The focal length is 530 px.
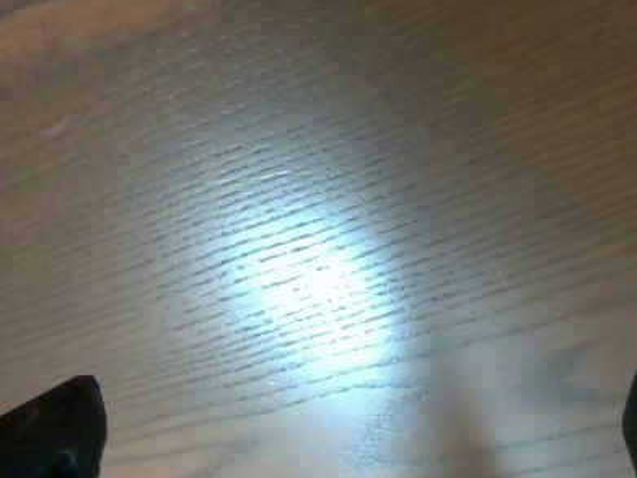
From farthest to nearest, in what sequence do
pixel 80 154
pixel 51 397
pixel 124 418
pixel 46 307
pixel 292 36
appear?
pixel 124 418
pixel 46 307
pixel 80 154
pixel 292 36
pixel 51 397

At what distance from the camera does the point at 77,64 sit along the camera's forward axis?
0.181 m

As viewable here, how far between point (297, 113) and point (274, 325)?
3.58 inches

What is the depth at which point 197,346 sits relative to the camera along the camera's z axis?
233 mm

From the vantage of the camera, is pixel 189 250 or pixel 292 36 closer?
pixel 292 36

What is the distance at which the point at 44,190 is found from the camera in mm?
202

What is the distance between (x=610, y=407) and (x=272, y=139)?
0.200 meters

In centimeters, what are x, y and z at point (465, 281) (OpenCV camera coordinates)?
(6.0, 1.7, 21.4)

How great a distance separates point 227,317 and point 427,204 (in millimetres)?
95

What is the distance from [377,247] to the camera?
0.208m

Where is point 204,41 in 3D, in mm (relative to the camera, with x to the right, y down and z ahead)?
(-37, -65, 176)

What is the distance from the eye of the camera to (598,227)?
200 millimetres

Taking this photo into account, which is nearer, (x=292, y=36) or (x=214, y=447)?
(x=292, y=36)

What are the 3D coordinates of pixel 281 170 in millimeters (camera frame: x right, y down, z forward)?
(-13, -25, 195)

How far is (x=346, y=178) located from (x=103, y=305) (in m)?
0.114

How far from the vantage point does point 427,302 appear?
219 millimetres

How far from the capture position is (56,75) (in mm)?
183

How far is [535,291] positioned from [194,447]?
0.572 ft

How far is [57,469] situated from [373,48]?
0.476ft

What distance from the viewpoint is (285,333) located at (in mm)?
228

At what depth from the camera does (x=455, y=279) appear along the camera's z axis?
21.3 centimetres

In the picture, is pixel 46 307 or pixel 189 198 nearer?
pixel 189 198

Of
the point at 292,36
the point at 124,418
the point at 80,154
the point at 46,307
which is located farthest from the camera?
the point at 124,418
